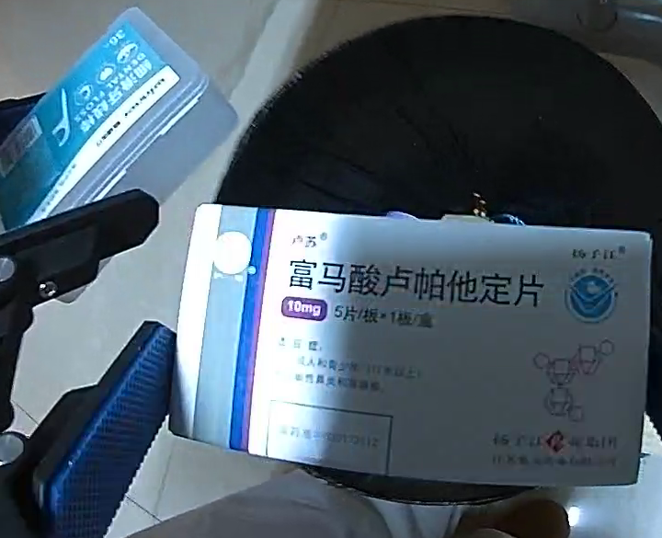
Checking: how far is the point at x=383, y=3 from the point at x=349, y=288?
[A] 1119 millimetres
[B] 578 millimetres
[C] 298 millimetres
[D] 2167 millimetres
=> [A]
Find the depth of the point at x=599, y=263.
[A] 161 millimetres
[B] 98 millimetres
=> [B]
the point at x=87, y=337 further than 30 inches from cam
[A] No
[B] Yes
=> [B]
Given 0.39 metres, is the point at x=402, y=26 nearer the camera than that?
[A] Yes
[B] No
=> [A]
